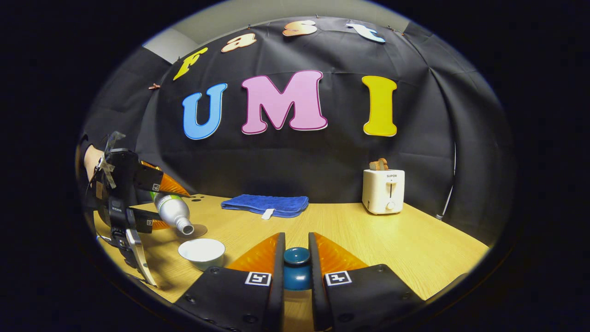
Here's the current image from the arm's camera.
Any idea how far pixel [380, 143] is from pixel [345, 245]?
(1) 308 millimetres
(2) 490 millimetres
2

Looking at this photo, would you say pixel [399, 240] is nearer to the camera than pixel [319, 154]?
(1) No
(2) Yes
2

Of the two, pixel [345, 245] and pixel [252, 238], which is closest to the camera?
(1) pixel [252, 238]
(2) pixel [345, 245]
2

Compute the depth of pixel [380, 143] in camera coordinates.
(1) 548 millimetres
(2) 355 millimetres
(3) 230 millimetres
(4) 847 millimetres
1

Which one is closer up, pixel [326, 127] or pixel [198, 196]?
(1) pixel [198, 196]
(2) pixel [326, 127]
2

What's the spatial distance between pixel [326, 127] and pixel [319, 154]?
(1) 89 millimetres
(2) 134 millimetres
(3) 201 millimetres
2

